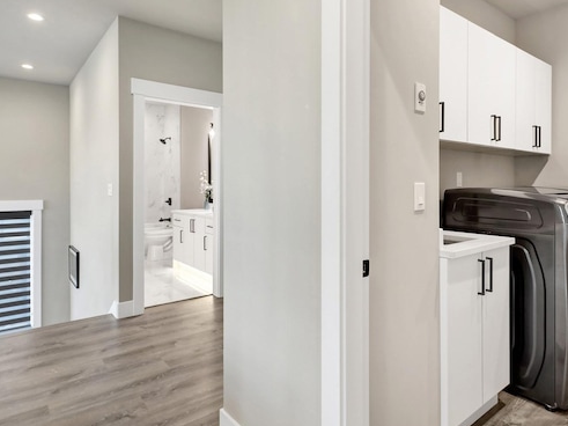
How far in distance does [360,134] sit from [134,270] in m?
2.93

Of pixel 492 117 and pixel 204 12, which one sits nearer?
pixel 492 117

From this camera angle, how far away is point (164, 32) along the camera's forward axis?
373cm

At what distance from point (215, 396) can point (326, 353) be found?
126 cm

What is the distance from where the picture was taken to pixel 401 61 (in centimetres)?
142

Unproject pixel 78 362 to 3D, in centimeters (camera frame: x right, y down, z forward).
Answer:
(-135, 99, 270)

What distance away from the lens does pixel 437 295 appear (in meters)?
1.58

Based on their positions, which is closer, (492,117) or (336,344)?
(336,344)

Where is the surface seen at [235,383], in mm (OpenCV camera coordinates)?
(-207, 739, 1717)

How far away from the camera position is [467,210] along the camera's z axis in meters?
2.39

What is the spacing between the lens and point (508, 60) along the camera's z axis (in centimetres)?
259

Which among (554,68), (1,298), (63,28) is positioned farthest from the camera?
(1,298)

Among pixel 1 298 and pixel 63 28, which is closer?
pixel 63 28

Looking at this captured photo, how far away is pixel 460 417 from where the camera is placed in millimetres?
1660

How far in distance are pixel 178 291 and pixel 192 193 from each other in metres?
2.46

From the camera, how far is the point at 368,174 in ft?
4.13

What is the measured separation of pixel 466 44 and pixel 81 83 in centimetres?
443

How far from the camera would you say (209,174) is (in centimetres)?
648

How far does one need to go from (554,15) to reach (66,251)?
6.21 m

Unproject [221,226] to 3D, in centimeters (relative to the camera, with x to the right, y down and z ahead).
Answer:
(-63, 14, 409)

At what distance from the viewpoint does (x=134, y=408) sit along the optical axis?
213 centimetres

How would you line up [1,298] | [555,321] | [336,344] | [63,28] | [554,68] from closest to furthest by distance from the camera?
[336,344] → [555,321] → [554,68] → [63,28] → [1,298]

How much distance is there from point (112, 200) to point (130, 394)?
6.20ft
